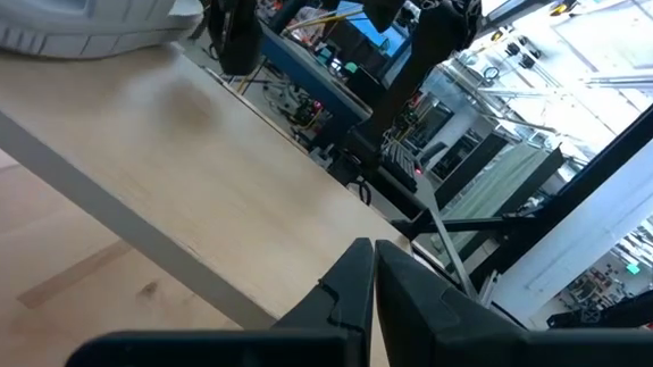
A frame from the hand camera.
**Is point (577,177) less than 900 mm out from the lens?**
yep

**Give me the range from the camera to point (34,139).**
Depth: 133 mm.

**Depth check: is point (612,113) in front of point (394,167) from the camera's point of view?**
nope

